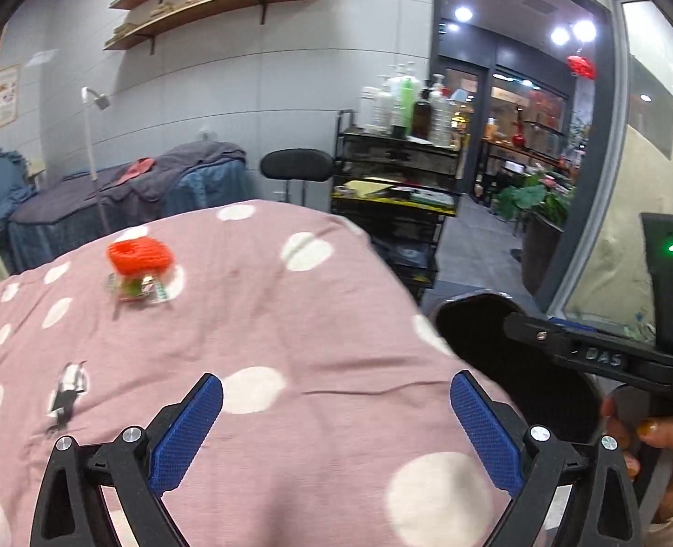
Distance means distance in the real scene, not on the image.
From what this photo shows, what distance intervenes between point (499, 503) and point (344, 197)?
0.665m

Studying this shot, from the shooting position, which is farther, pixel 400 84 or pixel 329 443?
pixel 400 84

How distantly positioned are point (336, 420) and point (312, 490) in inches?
2.14

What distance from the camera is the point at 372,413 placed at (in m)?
0.174

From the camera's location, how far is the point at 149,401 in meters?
0.183

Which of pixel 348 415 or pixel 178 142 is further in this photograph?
pixel 178 142

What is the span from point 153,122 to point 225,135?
0.510 metres

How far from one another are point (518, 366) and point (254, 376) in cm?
41.1

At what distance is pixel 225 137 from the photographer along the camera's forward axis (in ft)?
3.957

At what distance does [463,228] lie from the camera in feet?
9.028

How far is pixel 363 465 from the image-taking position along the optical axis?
0.457 feet

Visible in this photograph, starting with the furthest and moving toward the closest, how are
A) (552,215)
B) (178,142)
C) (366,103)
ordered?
(552,215), (178,142), (366,103)

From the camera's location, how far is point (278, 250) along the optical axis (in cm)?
35.0

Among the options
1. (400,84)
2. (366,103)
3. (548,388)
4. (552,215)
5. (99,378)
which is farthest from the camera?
(552,215)

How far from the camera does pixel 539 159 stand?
10.299 ft

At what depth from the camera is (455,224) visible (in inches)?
110.86

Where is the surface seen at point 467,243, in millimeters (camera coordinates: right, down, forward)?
(1205, -289, 2433)

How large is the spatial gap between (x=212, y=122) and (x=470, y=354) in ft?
4.654

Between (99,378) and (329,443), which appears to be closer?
(329,443)

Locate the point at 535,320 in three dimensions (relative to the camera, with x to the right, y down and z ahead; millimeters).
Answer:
(132, 29, 154)

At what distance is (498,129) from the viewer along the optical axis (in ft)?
10.990

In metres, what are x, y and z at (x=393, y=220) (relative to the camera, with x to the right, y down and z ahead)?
(0.170, -0.161, 0.836)

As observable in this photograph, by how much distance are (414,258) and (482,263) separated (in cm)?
160.4
